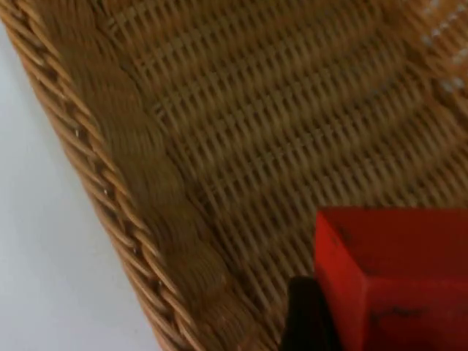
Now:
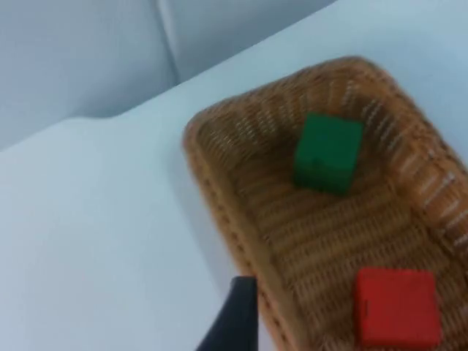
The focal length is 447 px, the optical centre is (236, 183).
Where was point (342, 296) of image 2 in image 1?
[289, 204]
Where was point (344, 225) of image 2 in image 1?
[294, 81]
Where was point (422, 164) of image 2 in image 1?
out of view
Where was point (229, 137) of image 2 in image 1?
out of view
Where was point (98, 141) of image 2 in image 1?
out of view
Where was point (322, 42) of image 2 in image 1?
out of view
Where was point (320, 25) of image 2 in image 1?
out of view
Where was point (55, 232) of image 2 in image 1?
out of view
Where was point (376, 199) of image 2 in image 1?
[348, 32]
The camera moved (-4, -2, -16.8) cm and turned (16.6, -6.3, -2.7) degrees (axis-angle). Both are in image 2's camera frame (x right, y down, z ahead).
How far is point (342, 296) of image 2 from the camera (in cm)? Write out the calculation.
In image 1: (289, 204)
Lens distortion: small
With the camera's turn undone = (289, 204) rotated by (-16.6, 6.3, 2.7) degrees = (340, 345)
Parallax in y = 345 - 296 = 49 px
Pixels from centre = 345 - 183 = 162 px
Depth = (focal length · move down - pixels from centre · move ahead) / parallax = (447 · (-2) - 162 · (-16.8)) / 49 = (-894 - (-2721.6)) / 49 = 1827.6 / 49 = 37.3 cm
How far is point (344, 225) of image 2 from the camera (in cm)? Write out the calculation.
In image 1: (294, 81)
Lens distortion: small
With the camera's turn undone = (294, 81) rotated by (-16.6, 6.3, 2.7) degrees = (345, 216)
Parallax in y = 216 - 225 = -9 px, too small to triangulate
Depth by eye ≈ 39.1 cm
